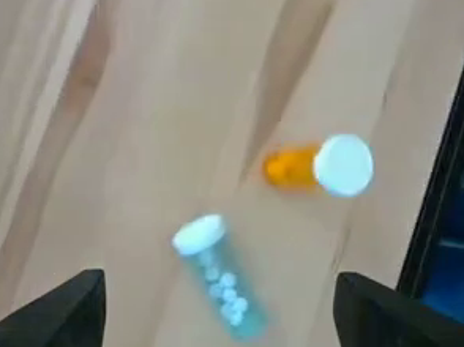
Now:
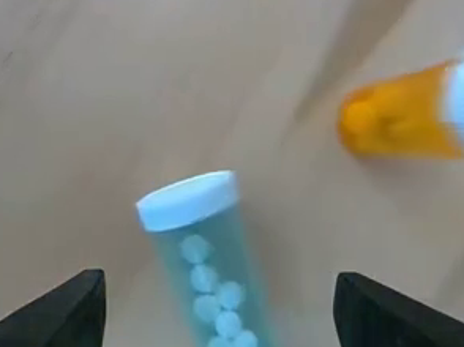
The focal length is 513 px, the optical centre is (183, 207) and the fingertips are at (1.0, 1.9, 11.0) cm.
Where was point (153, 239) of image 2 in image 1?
[181, 257]
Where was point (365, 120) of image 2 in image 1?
[278, 171]
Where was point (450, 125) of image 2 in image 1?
[319, 181]
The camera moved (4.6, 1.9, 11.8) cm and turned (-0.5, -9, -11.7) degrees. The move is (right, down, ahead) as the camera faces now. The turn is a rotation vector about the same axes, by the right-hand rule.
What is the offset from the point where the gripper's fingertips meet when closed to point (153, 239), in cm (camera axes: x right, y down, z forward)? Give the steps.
Same point in image 1: (181, 257)
Lens distortion: small
With the camera's turn undone = (181, 257) rotated by (0.5, 9, 11.7) degrees = (252, 260)
Disparity in x = 252 - 153 = 99 px
Pixels from centre = 252 - 183 = 69 px
Depth = (focal length * move right - pixels from centre * move ahead) / disparity = (513 * 4.6 - 69 * 11.8) / 99 = (2359.8 - 814.2) / 99 = 1545.6 / 99 = 15.6 cm
Right of the camera = (x - centre x) * depth / focal length = (153 - 183) * 15.6 / 513 = -0.9 cm
Down from the camera = (y - centre y) * depth / focal length = (239 - 207) * 15.6 / 513 = 1.0 cm
From the fingertips = (right, down, depth) - fingertips = (-0.9, 1.0, 15.6) - (1.0, 1.9, 11.0) = (-1.9, -0.9, 4.6) cm
Would the fingertips close on that exact spot? no
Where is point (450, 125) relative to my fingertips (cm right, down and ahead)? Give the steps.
Same point in image 1: (319, 181)
Lens distortion: small
With the camera's turn undone = (319, 181) rotated by (0.5, 9, 11.7) degrees = (412, 213)
Disparity in y = 213 - 125 = 88 px
Pixels from centre = 213 - 207 = 6 px
Depth = (focal length * move down - pixels from centre * move ahead) / disparity = (513 * 1.9 - 6 * 11.8) / 88 = (974.7 - 70.8) / 88 = 903.9 / 88 = 10.3 cm
Right of the camera = (x - centre x) * depth / focal length = (450 - 183) * 10.3 / 513 = 5.4 cm
Down from the camera = (y - centre y) * depth / focal length = (125 - 207) * 10.3 / 513 = -1.6 cm
From the fingertips = (right, down, depth) - fingertips = (5.4, -1.6, 10.3) - (1.0, 1.9, 11.0) = (4.4, -3.5, -0.7) cm
Would the fingertips close on that exact spot? no
